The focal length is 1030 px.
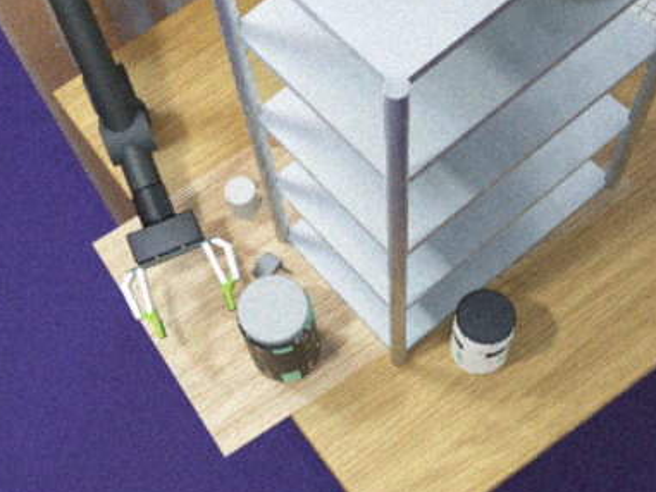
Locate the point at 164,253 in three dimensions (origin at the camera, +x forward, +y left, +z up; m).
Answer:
(1.213, 0.194, -0.009)

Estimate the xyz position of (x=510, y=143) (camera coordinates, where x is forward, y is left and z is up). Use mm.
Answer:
(1031, -177, 100)

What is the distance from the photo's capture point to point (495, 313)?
1164 mm

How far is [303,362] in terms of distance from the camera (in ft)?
4.012

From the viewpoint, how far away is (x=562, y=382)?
125.3 cm

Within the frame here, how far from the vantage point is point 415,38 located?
2.384 ft

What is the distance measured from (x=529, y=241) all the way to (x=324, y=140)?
0.383 m

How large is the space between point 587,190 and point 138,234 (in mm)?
567

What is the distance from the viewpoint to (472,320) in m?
1.163

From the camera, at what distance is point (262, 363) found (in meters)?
1.217

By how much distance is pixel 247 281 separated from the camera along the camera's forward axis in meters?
1.330

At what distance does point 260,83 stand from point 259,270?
241 mm

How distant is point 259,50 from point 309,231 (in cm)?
45.5

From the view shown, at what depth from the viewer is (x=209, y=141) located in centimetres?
141.8

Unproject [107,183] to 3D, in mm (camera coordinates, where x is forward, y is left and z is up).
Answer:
(1870, 406, 116)

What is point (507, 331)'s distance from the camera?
1155 millimetres
